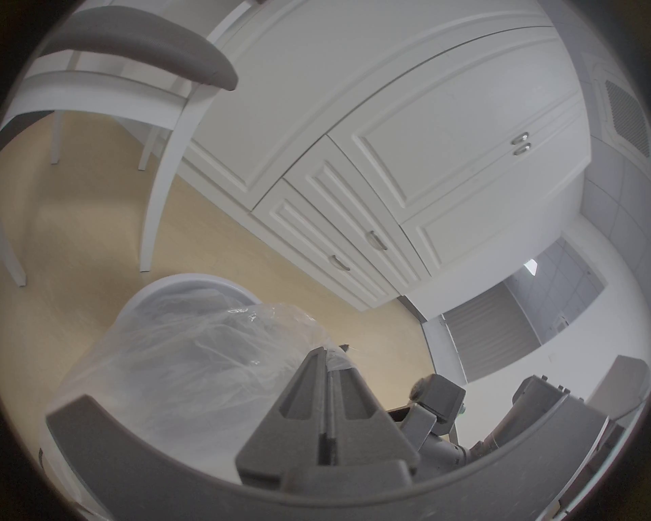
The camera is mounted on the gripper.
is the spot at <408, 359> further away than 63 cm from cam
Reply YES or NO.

YES.

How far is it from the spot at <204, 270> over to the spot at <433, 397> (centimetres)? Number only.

54.4

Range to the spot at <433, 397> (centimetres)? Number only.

9.2

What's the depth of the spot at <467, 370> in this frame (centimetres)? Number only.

413.5

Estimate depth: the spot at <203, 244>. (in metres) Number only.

0.470

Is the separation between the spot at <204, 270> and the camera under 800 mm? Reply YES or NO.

YES.

